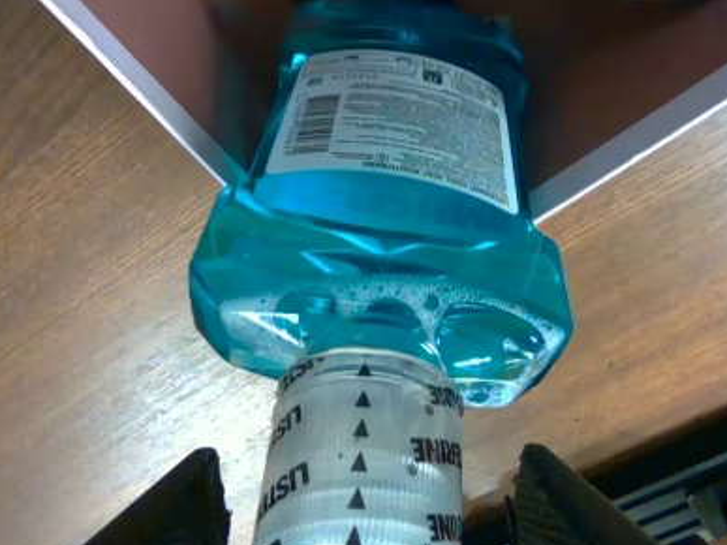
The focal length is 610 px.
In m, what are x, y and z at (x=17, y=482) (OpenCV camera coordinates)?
(-0.197, 0.119, 0.351)

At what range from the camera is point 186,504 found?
0.08m

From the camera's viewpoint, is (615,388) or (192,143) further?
(615,388)

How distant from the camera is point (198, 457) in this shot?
0.09 m

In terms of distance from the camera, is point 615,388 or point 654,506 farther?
point 654,506

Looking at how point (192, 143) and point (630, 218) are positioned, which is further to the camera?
point (630, 218)

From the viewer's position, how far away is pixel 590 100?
0.18 meters

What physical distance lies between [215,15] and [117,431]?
0.22 metres

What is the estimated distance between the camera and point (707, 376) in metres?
0.31

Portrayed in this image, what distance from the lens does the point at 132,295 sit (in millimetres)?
280

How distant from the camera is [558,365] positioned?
306 mm

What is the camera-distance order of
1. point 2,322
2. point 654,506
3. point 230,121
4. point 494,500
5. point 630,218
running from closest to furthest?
point 230,121 → point 630,218 → point 2,322 → point 654,506 → point 494,500

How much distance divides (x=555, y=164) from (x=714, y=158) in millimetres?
121

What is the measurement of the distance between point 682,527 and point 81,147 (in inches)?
14.56

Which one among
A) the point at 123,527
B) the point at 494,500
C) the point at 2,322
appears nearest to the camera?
the point at 123,527

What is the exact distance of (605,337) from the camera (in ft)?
0.97

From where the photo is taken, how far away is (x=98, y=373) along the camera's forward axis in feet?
1.00

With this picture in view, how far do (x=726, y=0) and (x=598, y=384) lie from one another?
20.0 cm

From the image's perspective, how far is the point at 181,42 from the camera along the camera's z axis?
170 millimetres

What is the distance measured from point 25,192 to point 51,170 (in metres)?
0.02

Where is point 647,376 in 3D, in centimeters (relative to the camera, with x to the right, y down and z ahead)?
(14.6, 5.4, 31.0)

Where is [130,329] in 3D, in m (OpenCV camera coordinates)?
(-0.110, 0.027, 0.291)

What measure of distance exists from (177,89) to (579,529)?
0.416ft
